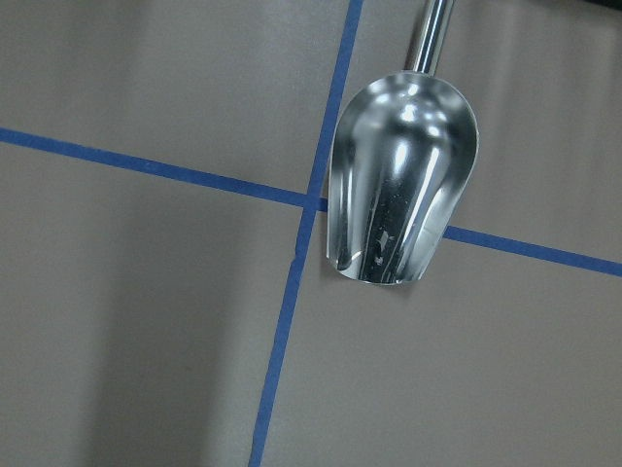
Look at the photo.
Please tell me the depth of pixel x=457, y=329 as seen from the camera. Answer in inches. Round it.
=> 13 in or so.
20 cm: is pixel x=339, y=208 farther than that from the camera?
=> Yes.
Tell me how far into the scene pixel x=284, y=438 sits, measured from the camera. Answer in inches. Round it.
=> Pixel x=284, y=438 sits about 13 in away.
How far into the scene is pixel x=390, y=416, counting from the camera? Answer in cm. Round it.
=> About 33 cm from the camera.
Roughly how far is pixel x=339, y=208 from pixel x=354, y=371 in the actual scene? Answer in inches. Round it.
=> The distance is about 5 in.
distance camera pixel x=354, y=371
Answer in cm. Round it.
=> 33 cm, roughly.
